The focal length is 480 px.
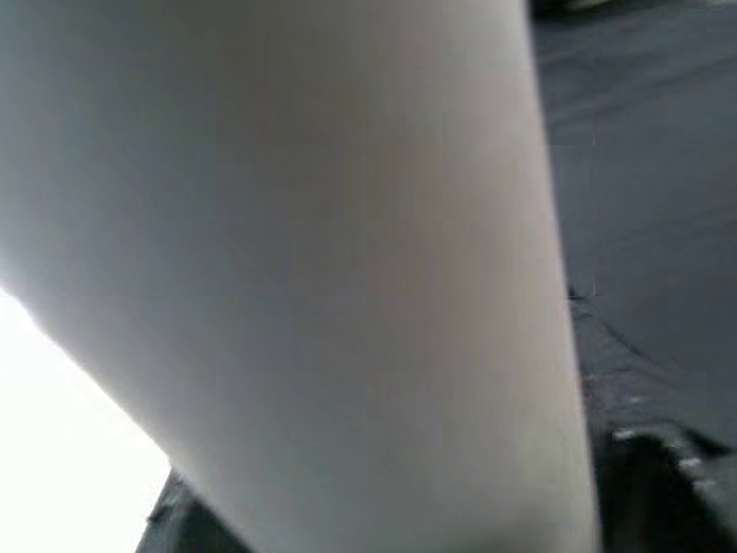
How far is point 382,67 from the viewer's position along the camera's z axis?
0.134ft

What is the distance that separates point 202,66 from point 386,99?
1.6 centimetres

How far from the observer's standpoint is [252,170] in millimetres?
41

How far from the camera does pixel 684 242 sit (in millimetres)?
299

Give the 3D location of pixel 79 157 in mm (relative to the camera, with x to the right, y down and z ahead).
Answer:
(-26, -11, 42)

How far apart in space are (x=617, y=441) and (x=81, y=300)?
6.8cm

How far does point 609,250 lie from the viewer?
0.998 feet

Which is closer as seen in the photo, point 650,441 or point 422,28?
point 422,28

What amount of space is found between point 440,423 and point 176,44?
1.82 inches

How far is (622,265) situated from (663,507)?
260mm

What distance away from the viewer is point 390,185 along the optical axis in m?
0.044

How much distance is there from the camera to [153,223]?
43 millimetres

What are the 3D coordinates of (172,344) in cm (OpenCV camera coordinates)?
(-2.1, 0.7, 5.0)

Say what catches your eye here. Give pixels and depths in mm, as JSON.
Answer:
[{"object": "leg", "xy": [285, 265], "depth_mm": 45}]

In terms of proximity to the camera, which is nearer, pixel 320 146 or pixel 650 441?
pixel 320 146

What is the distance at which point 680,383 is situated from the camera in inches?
8.43

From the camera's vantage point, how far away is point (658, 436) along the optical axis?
6.2 cm
